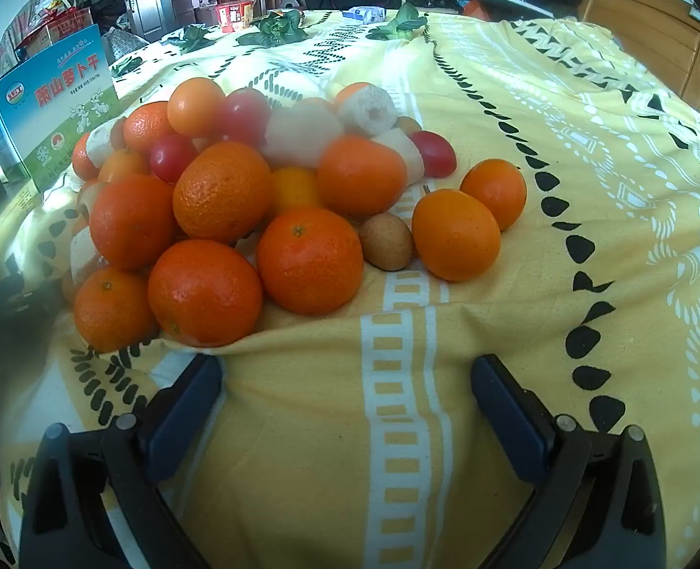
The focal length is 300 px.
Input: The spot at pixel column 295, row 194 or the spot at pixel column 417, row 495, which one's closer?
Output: That's the spot at pixel column 417, row 495.
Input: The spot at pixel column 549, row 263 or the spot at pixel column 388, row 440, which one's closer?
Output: That's the spot at pixel column 388, row 440.
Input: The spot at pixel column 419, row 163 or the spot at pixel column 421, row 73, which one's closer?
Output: That's the spot at pixel column 419, row 163.
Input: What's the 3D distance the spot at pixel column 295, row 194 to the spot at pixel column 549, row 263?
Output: Best guess: 11.7 centimeters.
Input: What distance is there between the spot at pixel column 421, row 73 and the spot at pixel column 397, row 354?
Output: Approximately 33.4 centimeters.
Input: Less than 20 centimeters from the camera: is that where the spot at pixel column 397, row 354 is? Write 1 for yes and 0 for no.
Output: 1
